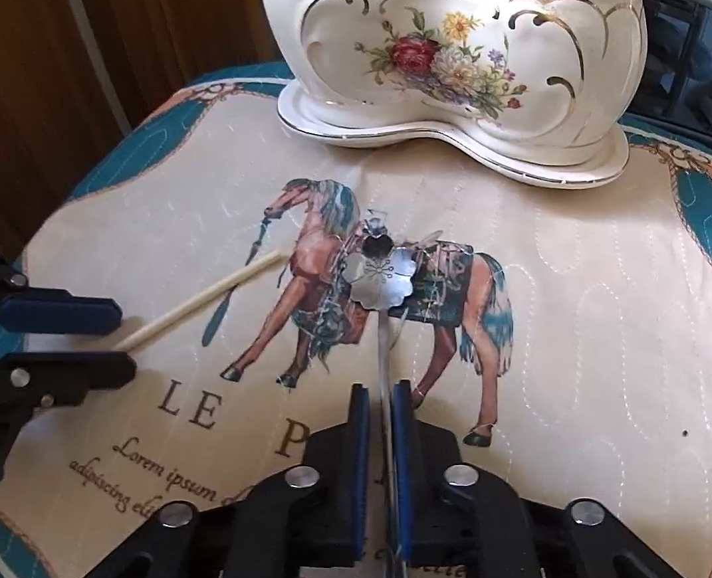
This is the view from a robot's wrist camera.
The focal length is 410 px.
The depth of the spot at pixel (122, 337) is 15.3 cm.
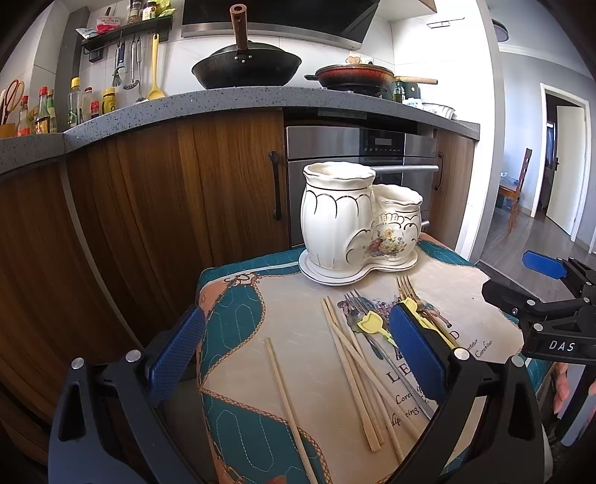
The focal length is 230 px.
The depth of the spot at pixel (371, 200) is 24.7 cm.
